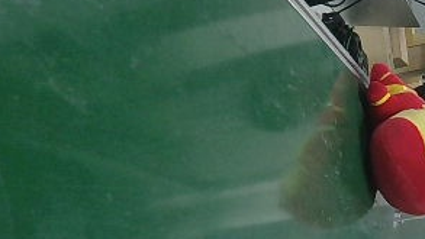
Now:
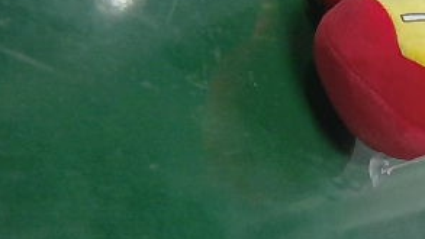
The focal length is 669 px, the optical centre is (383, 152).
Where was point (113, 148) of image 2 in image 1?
[90, 127]
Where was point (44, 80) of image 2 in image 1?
[38, 54]
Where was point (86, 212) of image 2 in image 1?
[64, 185]
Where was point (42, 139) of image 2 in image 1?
[33, 111]
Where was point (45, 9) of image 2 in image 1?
out of view
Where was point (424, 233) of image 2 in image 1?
out of view
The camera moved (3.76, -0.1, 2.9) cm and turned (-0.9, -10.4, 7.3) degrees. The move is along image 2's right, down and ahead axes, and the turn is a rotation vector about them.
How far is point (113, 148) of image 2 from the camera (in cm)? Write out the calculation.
Match in image 1: (90, 127)
Lens distortion: small
Corrected for the turn = (90, 127) rotated by (0.9, 10.4, -7.3) degrees = (224, 146)
Disparity in x = 224 - 113 = 111 px
Pixels from centre = 224 - 383 = -159 px
Depth = (focal length · move right - pixels from centre · move ahead) / disparity = (669 · 3.76 - (-159) · 2.9) / 111 = (2515.44 - (-461.1)) / 111 = 2976.54 / 111 = 26.8 cm
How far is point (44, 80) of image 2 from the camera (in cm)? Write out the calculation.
Match in image 1: (38, 54)
Lens distortion: small
Corrected for the turn = (38, 54) rotated by (0.9, 10.4, -7.3) degrees = (170, 85)
Disparity in x = 170 - 44 = 126 px
Pixels from centre = 170 - 383 = -213 px
Depth = (focal length · move right - pixels from centre · move ahead) / disparity = (669 · 3.76 - (-213) · 2.9) / 126 = (2515.44 - (-617.7)) / 126 = 3133.14 / 126 = 24.9 cm
